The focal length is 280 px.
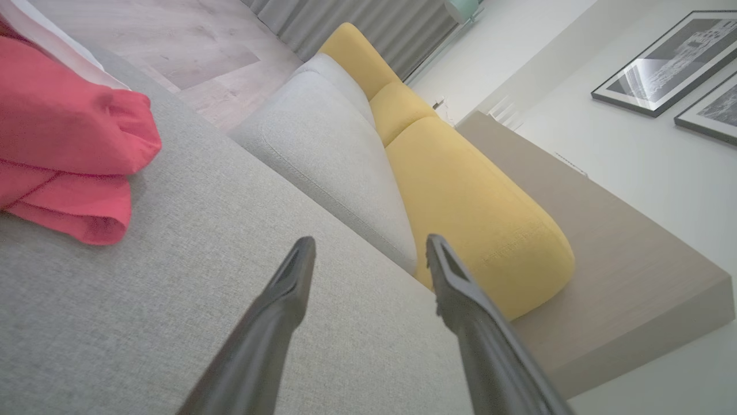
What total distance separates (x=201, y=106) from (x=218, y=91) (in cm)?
22.4

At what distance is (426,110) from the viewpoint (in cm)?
170.4

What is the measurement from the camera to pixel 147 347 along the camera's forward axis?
16.6 cm

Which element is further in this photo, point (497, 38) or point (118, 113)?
point (497, 38)

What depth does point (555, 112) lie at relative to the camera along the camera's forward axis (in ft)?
5.549

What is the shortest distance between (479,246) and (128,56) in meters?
1.306

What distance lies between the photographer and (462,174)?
0.998 meters

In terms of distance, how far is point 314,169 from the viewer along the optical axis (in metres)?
0.620

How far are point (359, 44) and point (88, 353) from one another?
2899mm

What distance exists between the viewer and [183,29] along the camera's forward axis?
1415 millimetres

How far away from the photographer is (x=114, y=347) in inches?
6.07

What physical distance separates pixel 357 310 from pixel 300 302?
0.266m

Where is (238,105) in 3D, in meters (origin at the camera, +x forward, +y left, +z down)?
(1.348, 0.628, -0.556)

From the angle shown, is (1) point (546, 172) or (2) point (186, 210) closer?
(2) point (186, 210)

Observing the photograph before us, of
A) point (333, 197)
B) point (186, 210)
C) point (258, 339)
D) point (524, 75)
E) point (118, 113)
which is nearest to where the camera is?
point (258, 339)

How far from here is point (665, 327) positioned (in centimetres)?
66.4

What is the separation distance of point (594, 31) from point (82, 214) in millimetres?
2441

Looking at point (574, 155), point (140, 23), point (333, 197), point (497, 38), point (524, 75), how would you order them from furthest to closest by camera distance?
point (497, 38) > point (524, 75) > point (574, 155) > point (140, 23) > point (333, 197)

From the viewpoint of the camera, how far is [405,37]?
129.96 inches

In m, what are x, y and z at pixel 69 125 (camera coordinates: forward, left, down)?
(0.149, 0.169, -0.053)

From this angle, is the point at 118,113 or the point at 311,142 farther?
the point at 311,142

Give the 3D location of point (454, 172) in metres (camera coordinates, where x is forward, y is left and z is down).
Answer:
(1.035, -0.317, -0.176)

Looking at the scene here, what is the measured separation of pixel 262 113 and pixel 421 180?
67.8 cm
